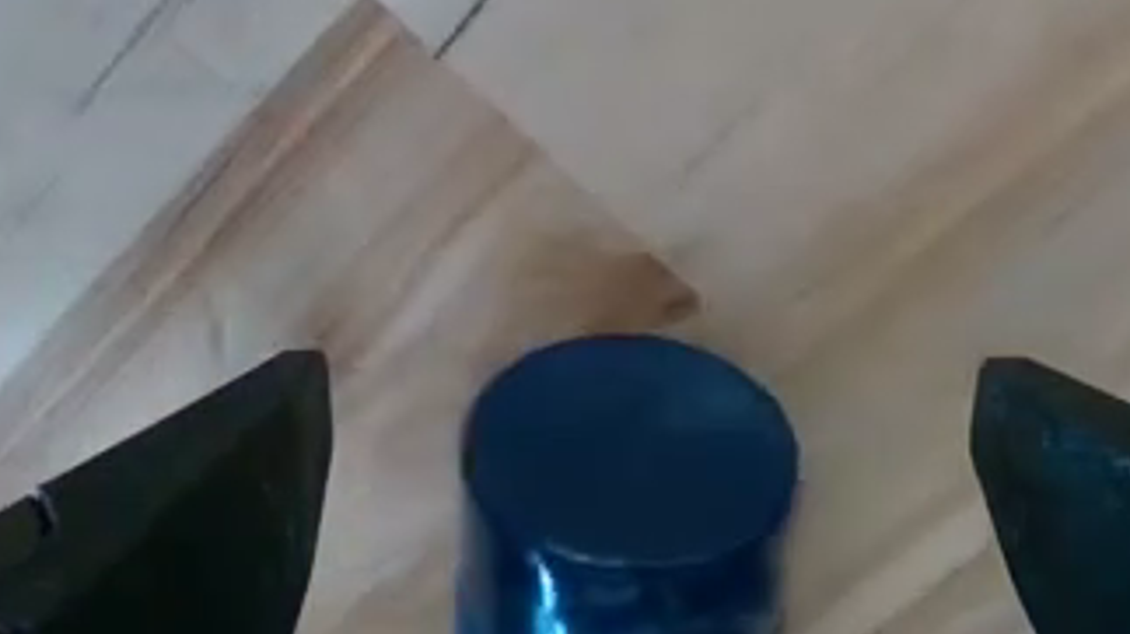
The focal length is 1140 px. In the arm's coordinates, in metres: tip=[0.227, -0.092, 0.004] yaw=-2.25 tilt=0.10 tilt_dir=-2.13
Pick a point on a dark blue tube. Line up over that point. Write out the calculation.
Dark blue tube: pixel (627, 443)
Going straight down, the gripper lands at: (650, 422)
Error right in the image: about -0.006 m
Error up in the image: about 0.008 m
Image right, in the arm's axes = (cos(yaw), sin(yaw)) = (cos(-2.25), sin(-2.25)) = (-0.628, -0.778)
Image up, in the arm's axes = (-sin(yaw), cos(yaw)) = (0.778, -0.628)
Move = error right * image right + error up * image up = -0.006 * (-0.628, -0.778) + 0.008 * (0.778, -0.628) = (0.010, 0.000) m
Target = tip + move = (0.227, -0.092) + (0.010, 0.000) = (0.237, -0.092) m
Length of the move = sqrt(0.010^2 + 0.000^2) = 0.010 m
Already lined up (within 0.02 m)? 0.010 < 0.02, so yes
